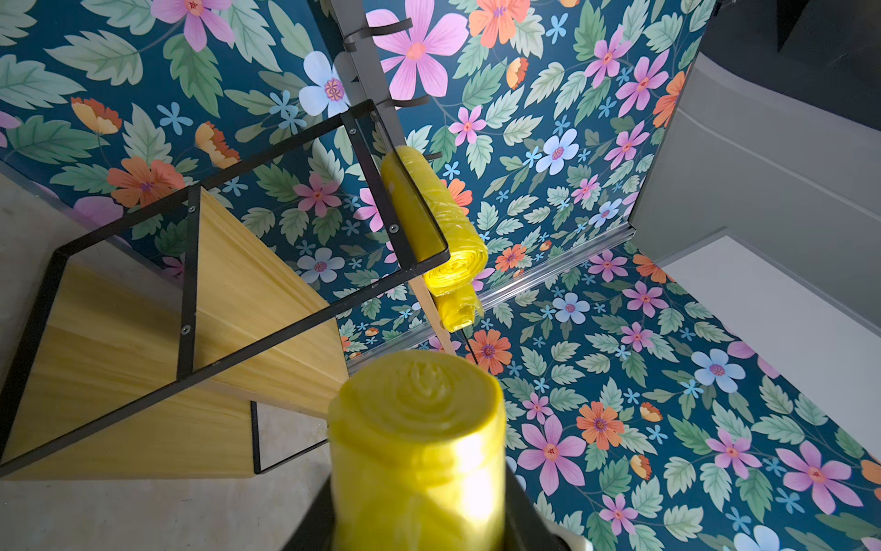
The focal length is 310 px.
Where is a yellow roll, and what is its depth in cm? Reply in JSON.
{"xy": [448, 483], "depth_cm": 5.7}
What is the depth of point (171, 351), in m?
0.401
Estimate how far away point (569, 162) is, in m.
0.625
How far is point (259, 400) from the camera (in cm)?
28.3
